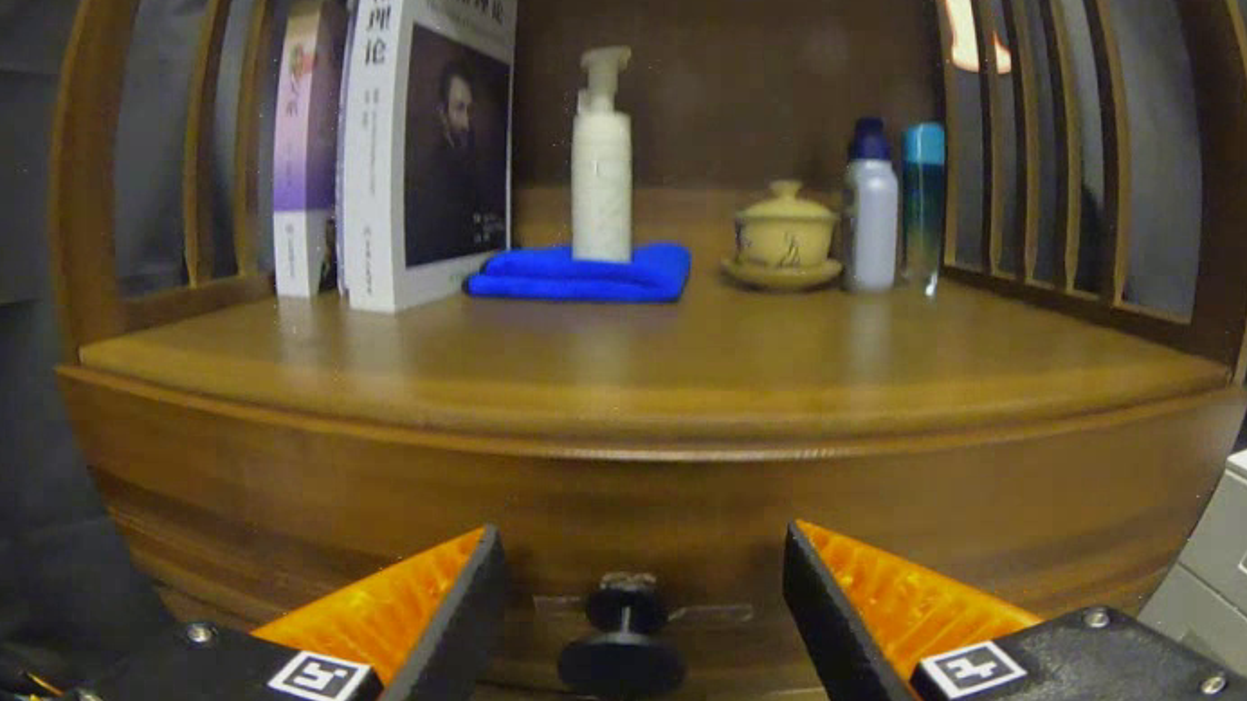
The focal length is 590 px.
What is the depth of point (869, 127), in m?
0.384
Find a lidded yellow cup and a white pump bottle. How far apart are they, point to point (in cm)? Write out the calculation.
Lidded yellow cup: at (786, 236), depth ≈ 38.3 cm
White pump bottle: at (602, 163), depth ≈ 40.0 cm
Offset across the image ≈ 13.7 cm
Depth offset = 40.0 − 38.3 = 1.7 cm
Straight-line distance = √(offset across the image² + depth offset²) = √(13.7² + 1.7²) = 13.8 cm
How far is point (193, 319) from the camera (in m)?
0.269
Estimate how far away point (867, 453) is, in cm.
16.5
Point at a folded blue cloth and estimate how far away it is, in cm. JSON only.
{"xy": [584, 276], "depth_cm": 36.7}
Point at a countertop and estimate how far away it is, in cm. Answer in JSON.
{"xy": [637, 363], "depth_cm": 23.9}
